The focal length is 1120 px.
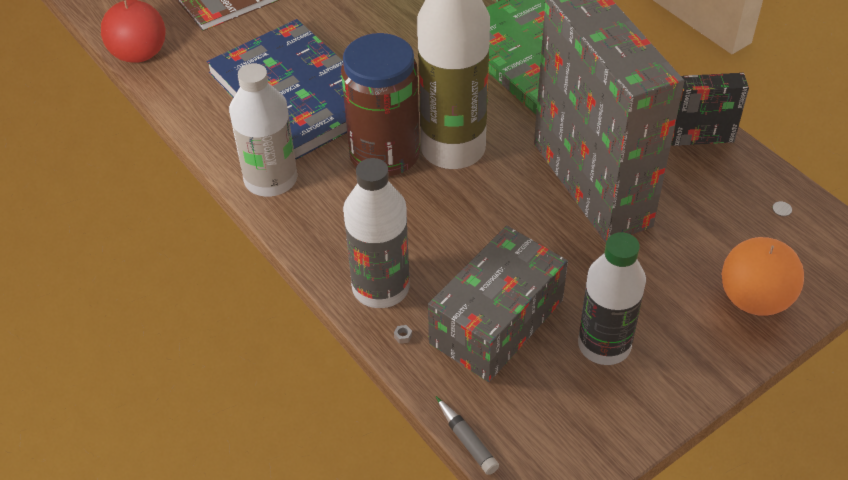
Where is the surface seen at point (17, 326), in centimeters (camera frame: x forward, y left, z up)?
(230.5, 83.8, -17.8)

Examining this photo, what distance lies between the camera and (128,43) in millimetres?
1364

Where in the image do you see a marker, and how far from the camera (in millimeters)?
[469, 439], 1038 millimeters

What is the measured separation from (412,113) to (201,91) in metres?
0.307

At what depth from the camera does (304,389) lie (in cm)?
219.3

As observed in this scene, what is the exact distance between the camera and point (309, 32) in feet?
4.649

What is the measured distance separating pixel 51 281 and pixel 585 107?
1.581 m

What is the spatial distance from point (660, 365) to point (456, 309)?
213 millimetres

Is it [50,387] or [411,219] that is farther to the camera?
[50,387]

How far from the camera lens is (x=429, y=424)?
41.96 inches

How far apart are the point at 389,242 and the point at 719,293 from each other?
13.91 inches

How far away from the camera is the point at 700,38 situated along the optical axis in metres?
2.857

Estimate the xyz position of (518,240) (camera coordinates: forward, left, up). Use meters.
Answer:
(1.124, -0.095, -0.001)

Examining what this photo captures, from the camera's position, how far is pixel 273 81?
1358 mm

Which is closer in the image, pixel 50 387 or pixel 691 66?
pixel 50 387

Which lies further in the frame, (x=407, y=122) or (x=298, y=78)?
(x=298, y=78)

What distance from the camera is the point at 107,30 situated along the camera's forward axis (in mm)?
1366

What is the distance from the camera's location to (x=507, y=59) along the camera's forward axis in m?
1.378

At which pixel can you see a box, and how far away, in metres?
[710,109], 1.259 metres
